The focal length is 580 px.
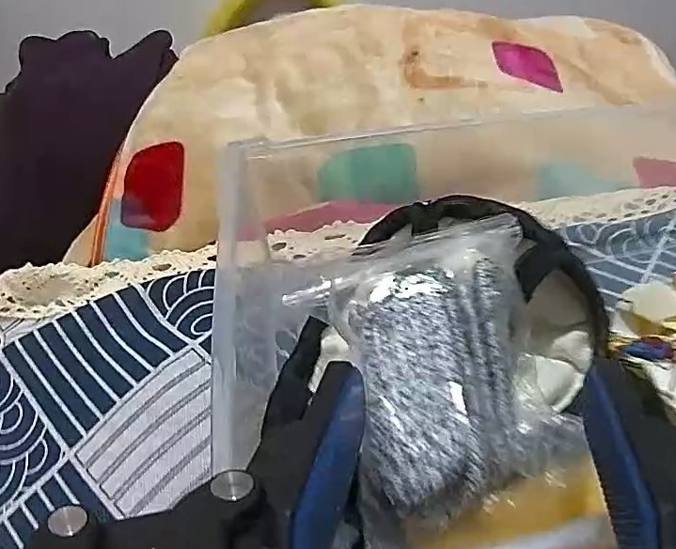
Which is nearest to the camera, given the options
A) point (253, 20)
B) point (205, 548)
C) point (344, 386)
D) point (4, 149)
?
point (205, 548)

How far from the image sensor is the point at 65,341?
0.809 feet

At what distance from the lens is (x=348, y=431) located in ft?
0.358

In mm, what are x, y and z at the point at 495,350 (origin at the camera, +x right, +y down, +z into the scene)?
(42, 21, 152)

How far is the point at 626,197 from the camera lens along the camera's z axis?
0.249 metres

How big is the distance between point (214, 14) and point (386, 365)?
1.425 m

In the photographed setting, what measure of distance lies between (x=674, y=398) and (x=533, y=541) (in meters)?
0.082

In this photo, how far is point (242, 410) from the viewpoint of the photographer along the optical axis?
0.435ft

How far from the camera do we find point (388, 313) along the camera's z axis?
0.517 ft

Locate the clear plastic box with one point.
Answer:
[437,149]

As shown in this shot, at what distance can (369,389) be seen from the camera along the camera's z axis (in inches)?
5.61

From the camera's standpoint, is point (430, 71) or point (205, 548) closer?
point (205, 548)

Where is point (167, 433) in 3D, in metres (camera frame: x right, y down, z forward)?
(-0.068, 0.061, 0.211)

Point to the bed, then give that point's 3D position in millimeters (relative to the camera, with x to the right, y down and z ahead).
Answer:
(70,375), at (-121, 45, 235)

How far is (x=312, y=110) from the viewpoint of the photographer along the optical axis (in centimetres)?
58.4

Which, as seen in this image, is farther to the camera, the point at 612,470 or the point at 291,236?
the point at 291,236

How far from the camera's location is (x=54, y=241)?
1.818ft

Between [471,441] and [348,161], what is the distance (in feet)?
0.384

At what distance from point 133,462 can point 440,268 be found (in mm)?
136
